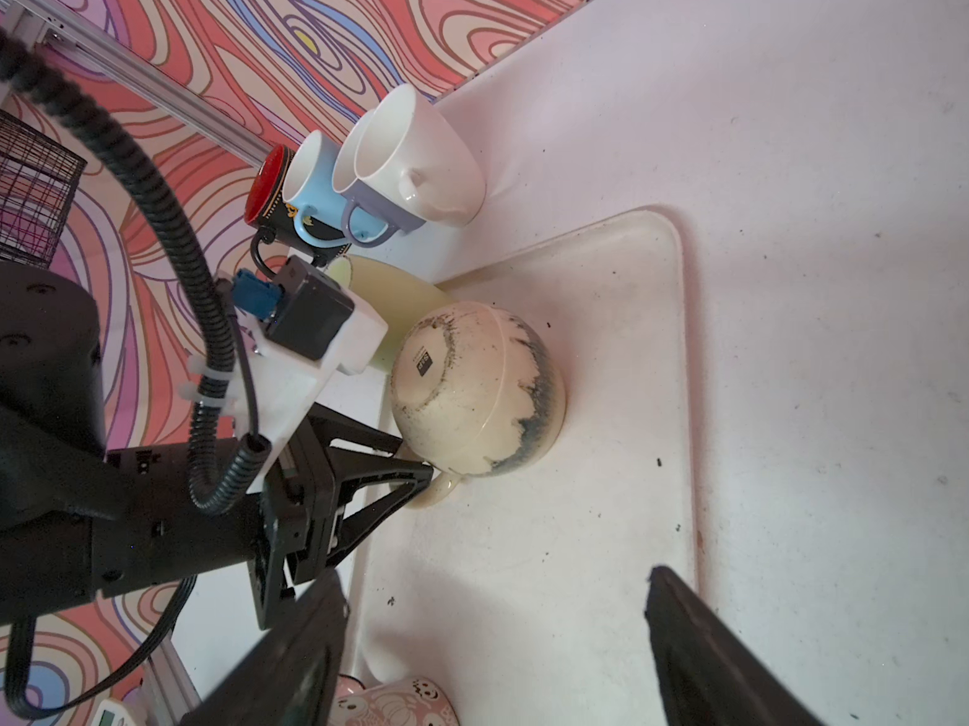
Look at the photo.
lateral/vertical alignment correction for the white mug near (415, 162)
Round it.
Left 5 cm; up 7 cm.
In image terms, is the tray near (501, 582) left of the end effector?
No.
How far away along the pointing direction is the white mug near (415, 162) from the gripper fingertips? Round it.
30 cm.
Question for the scene: gripper goes 7.8 cm ahead in its facing direction — is the tray still beyond it?
Yes.
